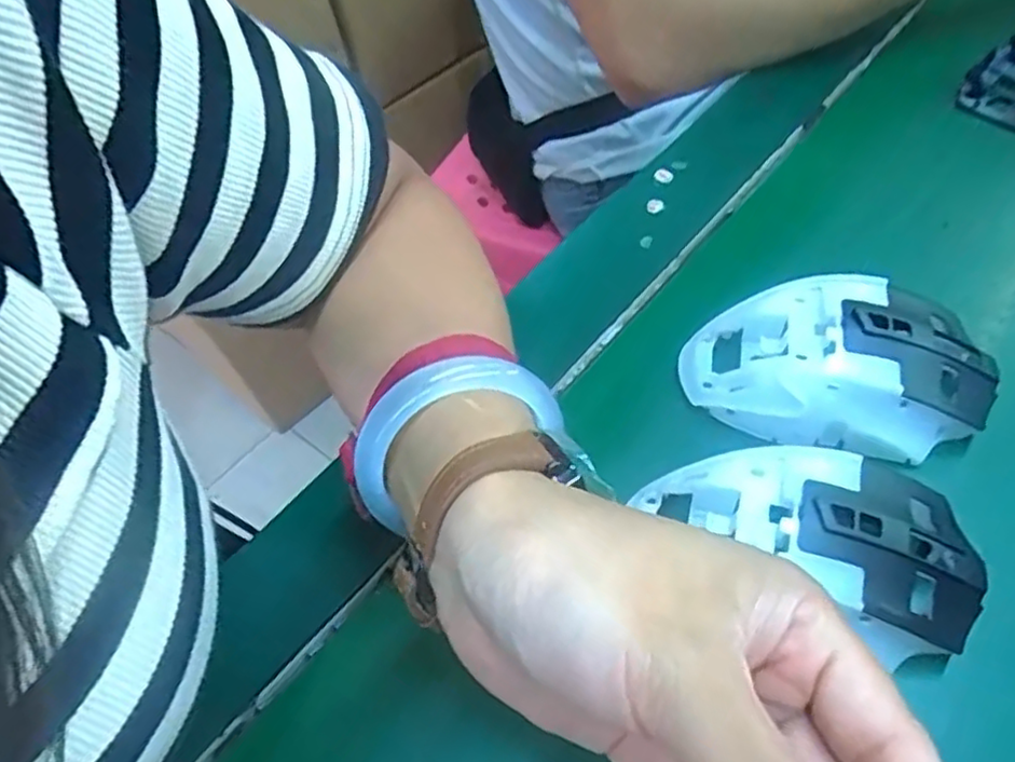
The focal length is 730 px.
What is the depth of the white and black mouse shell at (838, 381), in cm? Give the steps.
Edges: (686, 341), (996, 391)
True size ≈ 12.2 cm
Size in the image = √((996 - 686)² + (391 - 341)²) = 314 px
Distance = focal length · true size / size in the image = 730 · 12.2 / 314 = 28.4 cm
